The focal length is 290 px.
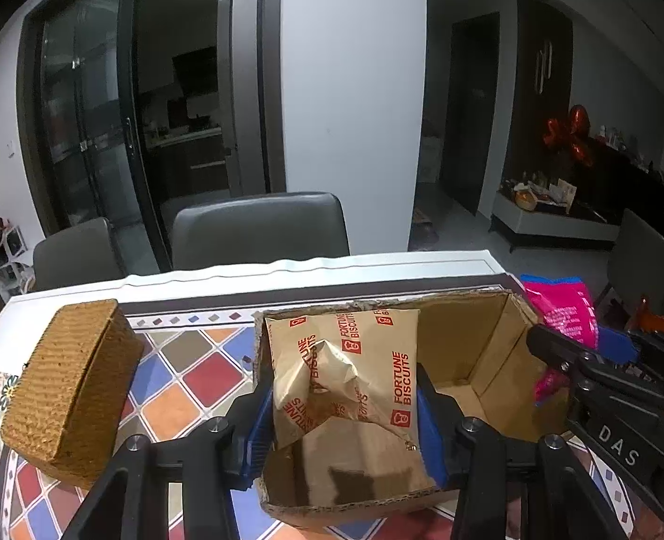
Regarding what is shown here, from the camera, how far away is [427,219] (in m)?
1.851

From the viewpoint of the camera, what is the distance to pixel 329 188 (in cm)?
124.8

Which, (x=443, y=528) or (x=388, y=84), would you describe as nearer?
(x=443, y=528)

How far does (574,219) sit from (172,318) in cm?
276.7

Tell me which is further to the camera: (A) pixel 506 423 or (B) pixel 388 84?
(B) pixel 388 84

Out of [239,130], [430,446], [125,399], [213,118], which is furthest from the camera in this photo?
[213,118]

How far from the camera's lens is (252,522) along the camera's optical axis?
7.37 inches

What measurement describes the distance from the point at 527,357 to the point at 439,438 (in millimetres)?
208

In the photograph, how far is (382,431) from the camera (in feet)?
0.877

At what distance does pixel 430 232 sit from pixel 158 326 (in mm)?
1559

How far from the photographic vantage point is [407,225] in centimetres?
138.9

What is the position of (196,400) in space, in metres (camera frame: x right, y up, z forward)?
(-0.170, -0.157, 0.304)

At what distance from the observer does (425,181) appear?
10.749 ft

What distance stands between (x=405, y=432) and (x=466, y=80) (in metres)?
3.329

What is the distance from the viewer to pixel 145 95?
2.459 m

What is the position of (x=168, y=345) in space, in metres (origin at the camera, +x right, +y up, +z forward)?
(-0.249, -0.108, 0.377)

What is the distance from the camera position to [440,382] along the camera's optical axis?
0.303 meters

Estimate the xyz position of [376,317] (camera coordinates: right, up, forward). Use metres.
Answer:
(0.018, -0.018, 0.112)

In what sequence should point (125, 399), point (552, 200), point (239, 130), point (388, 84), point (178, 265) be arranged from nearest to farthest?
1. point (125, 399)
2. point (178, 265)
3. point (388, 84)
4. point (239, 130)
5. point (552, 200)

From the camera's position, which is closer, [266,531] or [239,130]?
[266,531]

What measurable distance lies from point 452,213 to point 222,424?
2823mm

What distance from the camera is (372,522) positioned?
0.189 m

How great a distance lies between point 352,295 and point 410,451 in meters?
0.269
